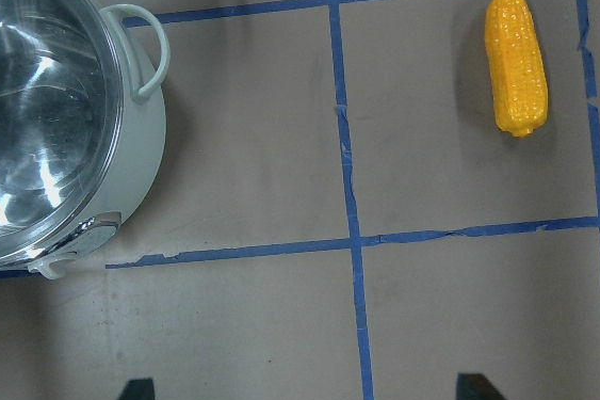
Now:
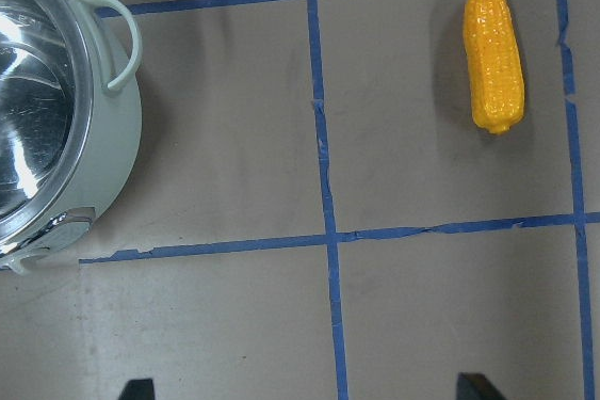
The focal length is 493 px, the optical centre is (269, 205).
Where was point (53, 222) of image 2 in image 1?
[82, 226]
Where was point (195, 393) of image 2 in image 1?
[220, 397]
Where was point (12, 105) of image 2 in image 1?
[39, 112]
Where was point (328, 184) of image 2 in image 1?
[352, 188]
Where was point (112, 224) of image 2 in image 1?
[137, 230]
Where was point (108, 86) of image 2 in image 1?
[138, 93]
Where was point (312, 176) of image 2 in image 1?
[336, 181]
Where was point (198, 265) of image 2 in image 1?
[223, 269]
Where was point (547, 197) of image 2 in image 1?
[570, 200]
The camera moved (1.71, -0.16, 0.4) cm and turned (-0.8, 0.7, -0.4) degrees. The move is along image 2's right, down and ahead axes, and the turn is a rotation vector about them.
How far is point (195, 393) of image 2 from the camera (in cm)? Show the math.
In image 1: (220, 397)
Lens distortion: small
Without the rotation = (220, 397) rotated by (0.8, -0.7, 0.4) degrees = (213, 389)
Disparity in x = 213 − 195 = 18 px
Pixels from centre = 213 − 269 = -56 px
Depth = (focal length × move right − pixels from centre × move ahead) / disparity = (493 × 1.71 − (-56) × 0.4) / 18 = (843.03 − (-22.4)) / 18 = 865.43 / 18 = 48.1 cm
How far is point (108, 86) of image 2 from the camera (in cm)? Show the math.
In image 1: (138, 93)
Lens distortion: small
Without the rotation = (138, 93) rotated by (0.8, -0.7, 0.4) degrees = (132, 84)
Disparity in x = 132 − 108 = 24 px
Pixels from centre = 132 − 269 = -137 px
Depth = (focal length × move right − pixels from centre × move ahead) / disparity = (493 × 1.71 − (-137) × 0.4) / 24 = (843.03 − (-54.8)) / 24 = 897.83 / 24 = 37.4 cm
